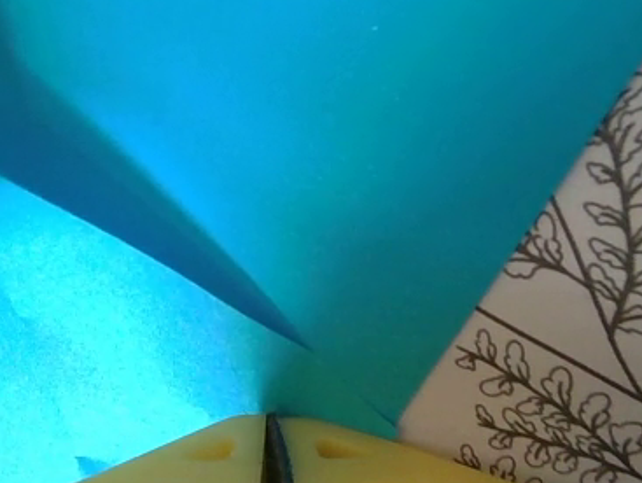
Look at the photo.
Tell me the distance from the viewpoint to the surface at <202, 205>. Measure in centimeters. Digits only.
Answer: 8.3
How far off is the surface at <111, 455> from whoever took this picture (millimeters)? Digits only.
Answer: 115
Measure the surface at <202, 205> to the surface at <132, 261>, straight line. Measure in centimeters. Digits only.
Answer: 1.6
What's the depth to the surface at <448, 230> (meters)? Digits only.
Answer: 0.069
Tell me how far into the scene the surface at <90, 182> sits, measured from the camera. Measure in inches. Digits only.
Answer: 3.6
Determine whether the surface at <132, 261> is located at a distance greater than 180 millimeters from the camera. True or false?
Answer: false
